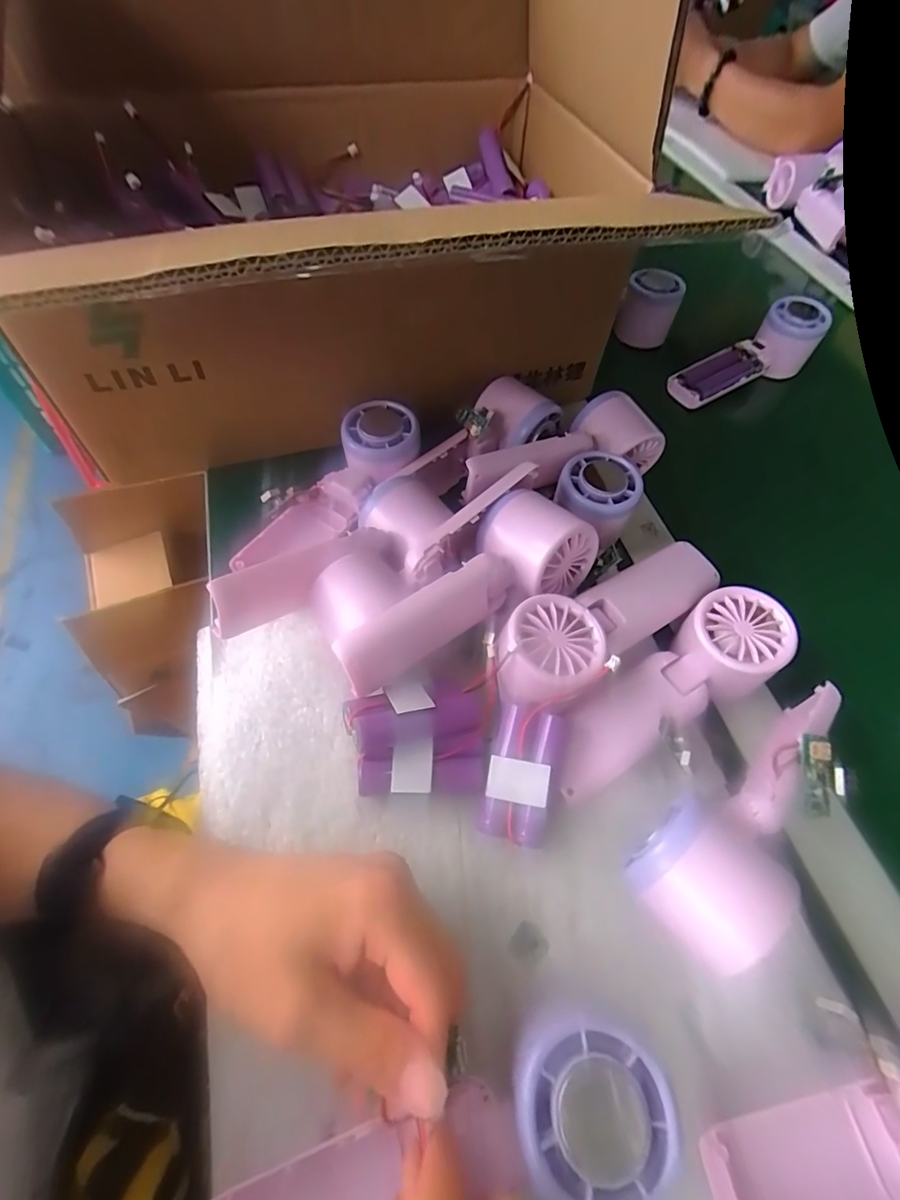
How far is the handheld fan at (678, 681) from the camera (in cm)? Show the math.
Edges: (560, 785), (786, 609)
Physical size ≈ 16.1 cm
Size in the image = √((786 - 560)² + (785 - 609)²) = 286 px
Focal length ≈ 510 px
Distance = focal length · physical size / size in the image = 510 · 16.1 / 286 = 28.7 cm
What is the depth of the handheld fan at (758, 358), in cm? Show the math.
Edges: (686, 409), (827, 307)
Physical size ≈ 16.9 cm
Size in the image = √((827 - 686)² + (409 - 307)²) = 174 px
Distance = focal length · physical size / size in the image = 510 · 16.9 / 174 = 49.5 cm
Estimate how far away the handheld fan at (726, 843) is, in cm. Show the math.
Edges: (637, 897), (840, 694)
Physical size ≈ 13.8 cm
Size in the image = √((840 - 637)² + (897 - 694)²) = 287 px
Distance = focal length · physical size / size in the image = 510 · 13.8 / 287 = 24.5 cm
